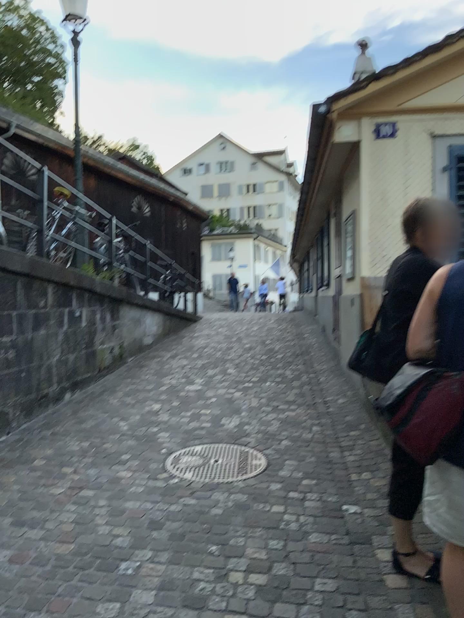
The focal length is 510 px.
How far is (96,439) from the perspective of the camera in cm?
416

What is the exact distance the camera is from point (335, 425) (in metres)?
4.55

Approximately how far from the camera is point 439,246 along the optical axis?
222 cm

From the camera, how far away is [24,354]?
15.1 feet

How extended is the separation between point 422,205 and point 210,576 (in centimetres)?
190

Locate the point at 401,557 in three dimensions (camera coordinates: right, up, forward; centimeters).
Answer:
(77, -116, 233)

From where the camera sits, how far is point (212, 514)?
9.48 ft

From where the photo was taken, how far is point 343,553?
2.50 m

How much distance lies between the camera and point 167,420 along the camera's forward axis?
4.68m

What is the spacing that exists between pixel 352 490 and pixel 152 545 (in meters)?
1.34

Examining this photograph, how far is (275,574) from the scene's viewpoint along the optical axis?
7.61ft

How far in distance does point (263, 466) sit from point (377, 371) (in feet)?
5.12

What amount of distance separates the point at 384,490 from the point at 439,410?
1857mm

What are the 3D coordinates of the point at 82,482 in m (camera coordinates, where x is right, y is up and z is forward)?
(-0.96, -1.17, 3.31)

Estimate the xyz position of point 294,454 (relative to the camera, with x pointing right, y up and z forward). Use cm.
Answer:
(48, -114, 386)

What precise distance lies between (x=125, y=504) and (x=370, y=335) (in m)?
1.75

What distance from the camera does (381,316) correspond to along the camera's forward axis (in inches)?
89.8
